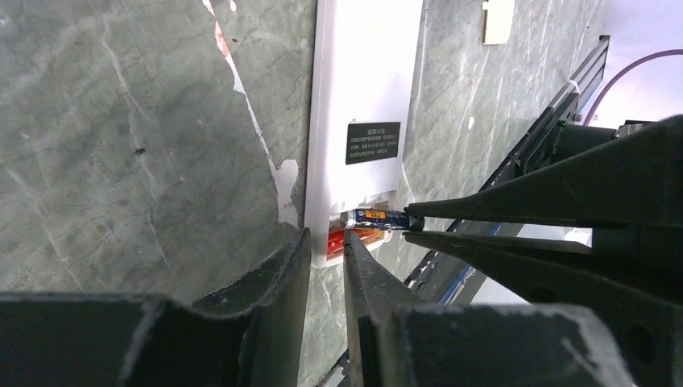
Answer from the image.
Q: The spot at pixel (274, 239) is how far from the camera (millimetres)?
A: I'd say 152 mm.
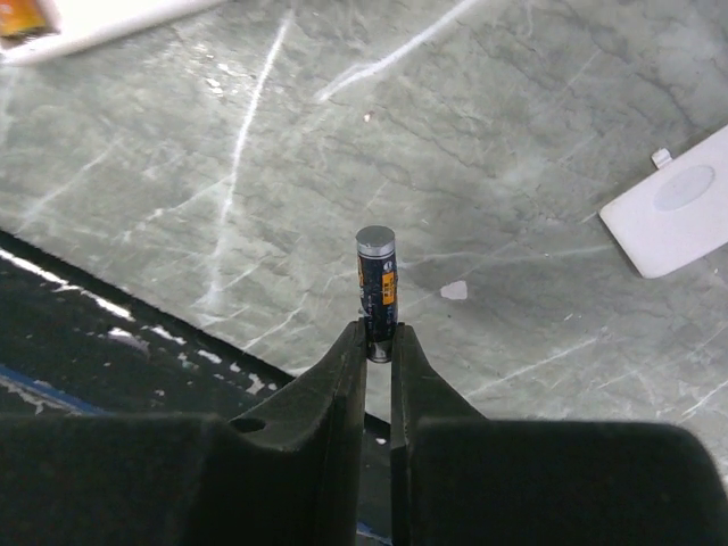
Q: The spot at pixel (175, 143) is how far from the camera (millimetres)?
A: I'd say 162 mm.
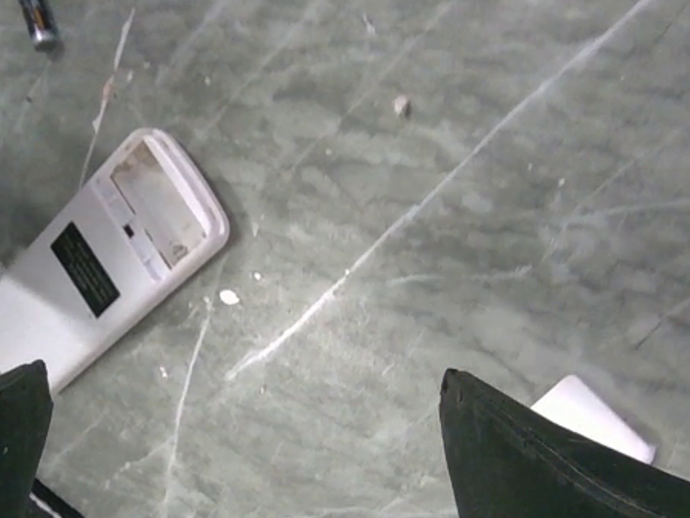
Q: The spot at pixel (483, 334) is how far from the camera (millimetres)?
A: I'd say 224 mm.
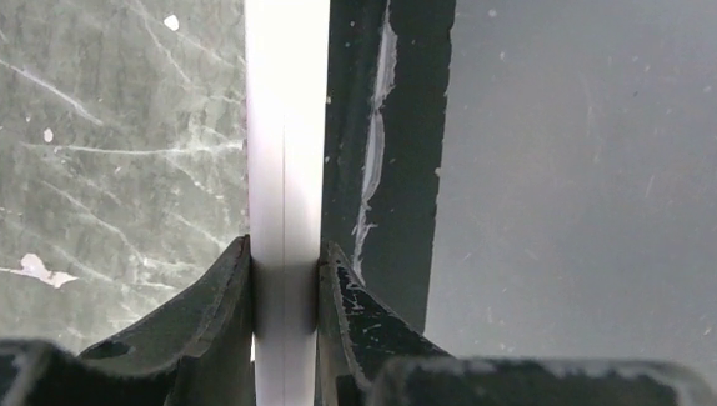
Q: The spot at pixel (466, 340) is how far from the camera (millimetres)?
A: I'd say 383 mm.
